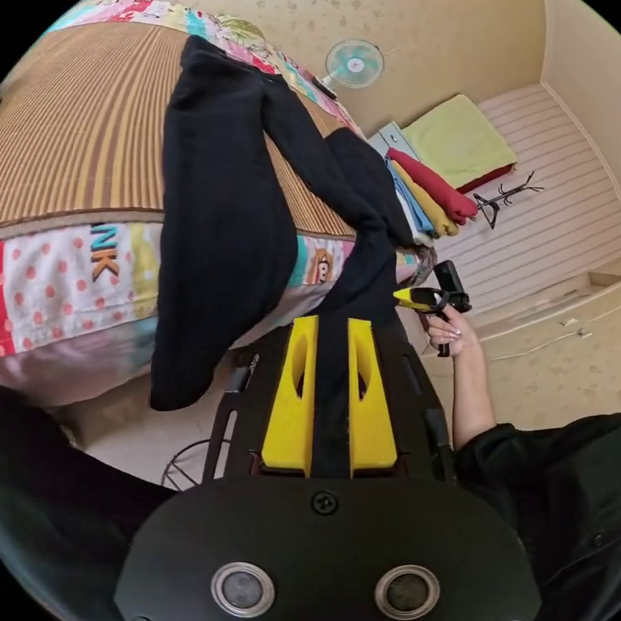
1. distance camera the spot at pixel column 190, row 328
Approximately 250 mm
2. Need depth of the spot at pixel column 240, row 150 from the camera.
Approximately 296 mm
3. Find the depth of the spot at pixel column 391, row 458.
Approximately 56 mm
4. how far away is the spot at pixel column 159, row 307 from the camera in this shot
Approximately 221 mm
